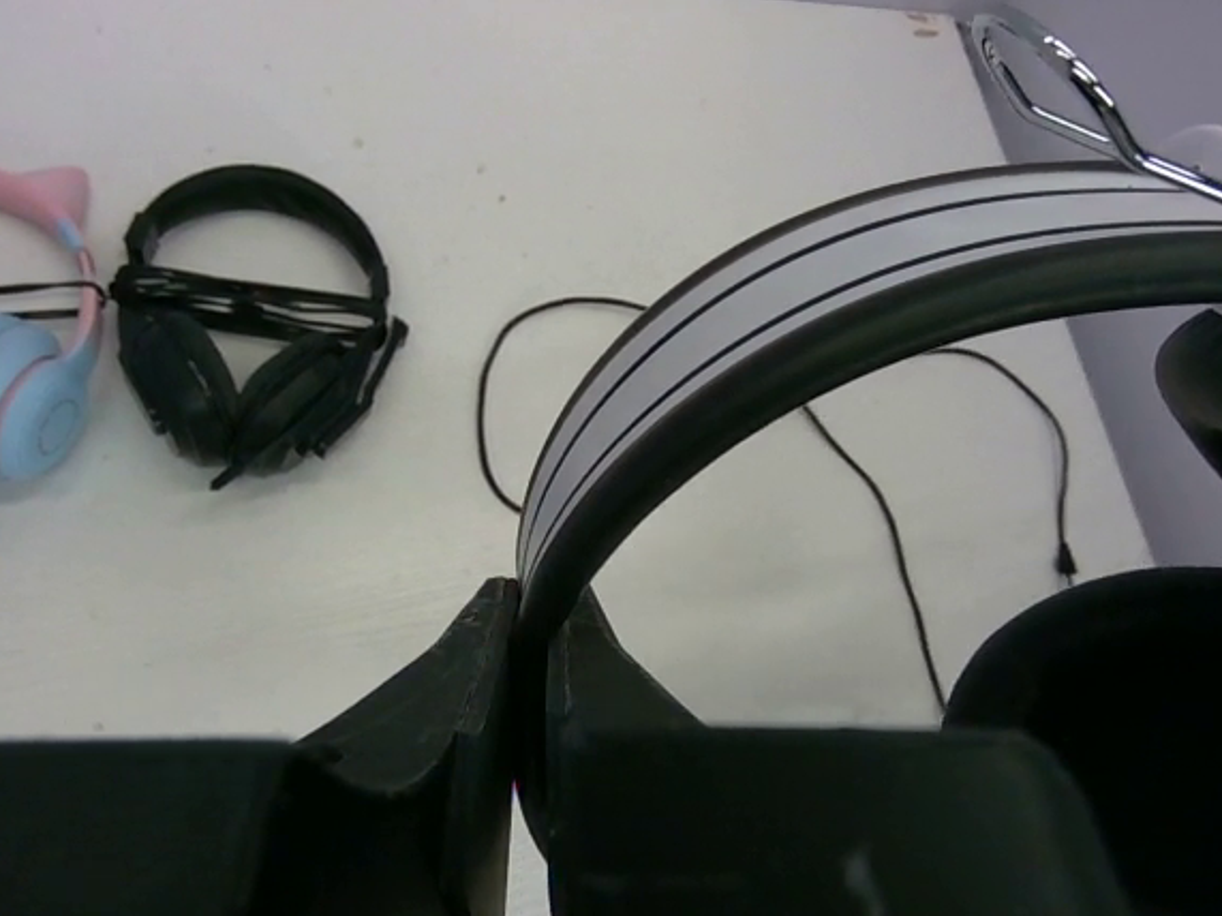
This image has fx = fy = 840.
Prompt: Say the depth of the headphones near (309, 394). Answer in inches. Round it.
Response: I'd estimate 18 in.

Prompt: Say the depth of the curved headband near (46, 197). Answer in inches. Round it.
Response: I'd estimate 19 in.

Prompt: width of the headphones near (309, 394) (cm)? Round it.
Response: Something like 17 cm.

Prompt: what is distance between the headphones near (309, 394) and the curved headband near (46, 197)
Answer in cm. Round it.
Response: Around 20 cm, point to point.

